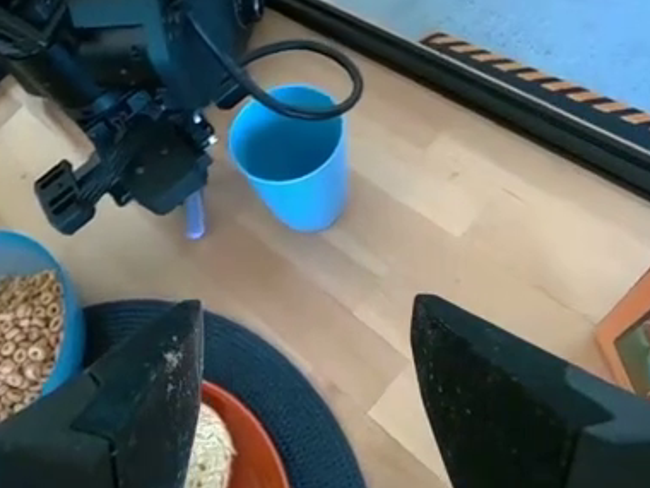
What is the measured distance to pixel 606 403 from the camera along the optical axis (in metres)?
0.071

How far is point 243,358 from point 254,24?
31.0cm

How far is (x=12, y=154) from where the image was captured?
0.536 m

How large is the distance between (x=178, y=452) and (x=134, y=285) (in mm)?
389

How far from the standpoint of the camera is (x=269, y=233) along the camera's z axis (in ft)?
1.492

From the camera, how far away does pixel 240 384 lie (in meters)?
0.403

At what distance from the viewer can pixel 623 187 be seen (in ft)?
1.407

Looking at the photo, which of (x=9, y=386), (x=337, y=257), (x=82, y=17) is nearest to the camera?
(x=82, y=17)

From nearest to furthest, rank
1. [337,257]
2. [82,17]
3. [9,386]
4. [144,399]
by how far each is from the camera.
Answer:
[144,399] → [82,17] → [9,386] → [337,257]

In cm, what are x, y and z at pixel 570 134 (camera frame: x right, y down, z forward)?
(17.9, -8.1, 43.6)

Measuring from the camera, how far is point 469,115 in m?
0.473

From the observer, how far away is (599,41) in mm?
1528

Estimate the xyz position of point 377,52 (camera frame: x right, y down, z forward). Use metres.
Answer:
(0.045, -0.171, 0.504)

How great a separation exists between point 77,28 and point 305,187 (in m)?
0.165

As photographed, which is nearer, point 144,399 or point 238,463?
point 144,399

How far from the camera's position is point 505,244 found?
42.3cm

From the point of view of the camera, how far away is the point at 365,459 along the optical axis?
37.4cm

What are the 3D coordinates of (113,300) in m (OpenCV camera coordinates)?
(-0.178, 0.048, 0.448)

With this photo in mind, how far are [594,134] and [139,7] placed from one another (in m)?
0.334

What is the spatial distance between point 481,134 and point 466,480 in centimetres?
40.8

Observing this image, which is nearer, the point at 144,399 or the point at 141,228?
the point at 144,399

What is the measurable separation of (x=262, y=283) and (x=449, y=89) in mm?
224

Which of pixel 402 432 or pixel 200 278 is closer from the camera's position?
pixel 402 432
